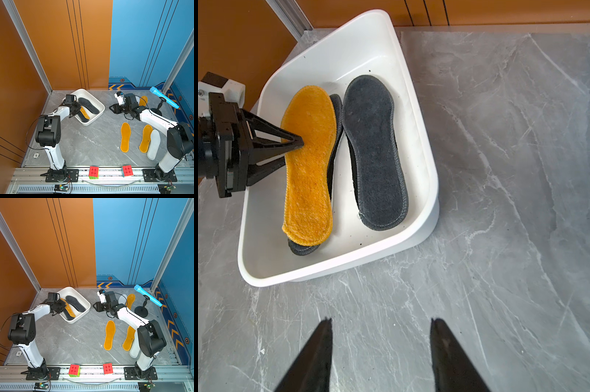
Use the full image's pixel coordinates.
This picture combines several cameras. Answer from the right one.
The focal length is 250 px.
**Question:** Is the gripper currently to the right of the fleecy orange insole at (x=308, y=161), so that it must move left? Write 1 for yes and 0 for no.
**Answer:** 1

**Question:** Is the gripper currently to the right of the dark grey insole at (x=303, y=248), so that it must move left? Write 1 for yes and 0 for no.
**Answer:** 1

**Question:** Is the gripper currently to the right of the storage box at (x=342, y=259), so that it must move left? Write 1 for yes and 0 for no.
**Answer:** 1

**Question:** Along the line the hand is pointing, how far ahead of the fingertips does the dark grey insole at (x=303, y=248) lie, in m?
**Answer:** Around 0.195 metres to go.

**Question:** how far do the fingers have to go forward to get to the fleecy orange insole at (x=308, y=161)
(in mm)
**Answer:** The fleecy orange insole at (x=308, y=161) is 263 millimetres ahead.

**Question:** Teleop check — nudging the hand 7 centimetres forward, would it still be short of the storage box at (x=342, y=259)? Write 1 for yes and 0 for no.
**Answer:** 1

